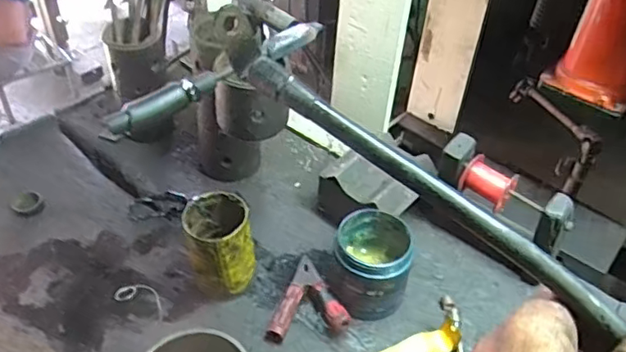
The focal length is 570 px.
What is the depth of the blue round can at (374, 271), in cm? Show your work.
Endpoints: (369, 208), (369, 320)
Actual size ≈ 13.3 cm
Size in the image = 320 − 208 = 112 px
Depth = focal length × actual size / size in the image = 570 × 13.3 / 112 = 67.7 cm
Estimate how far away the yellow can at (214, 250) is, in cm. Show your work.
Endpoints: (211, 191), (227, 296)
Actual size ≈ 12.7 cm
Size in the image = √((227 − 211)² + (296 − 191)²) = 106 px
Depth = focal length × actual size / size in the image = 570 × 12.7 / 106 = 68.3 cm
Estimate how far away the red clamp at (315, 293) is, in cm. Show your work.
Endpoints: (308, 256), (267, 340)
Actual size ≈ 11.1 cm
Size in the image = √((308 − 267)² + (340 − 256)²) = 93 px
Depth = focal length × actual size / size in the image = 570 × 11.1 / 93 = 68.0 cm
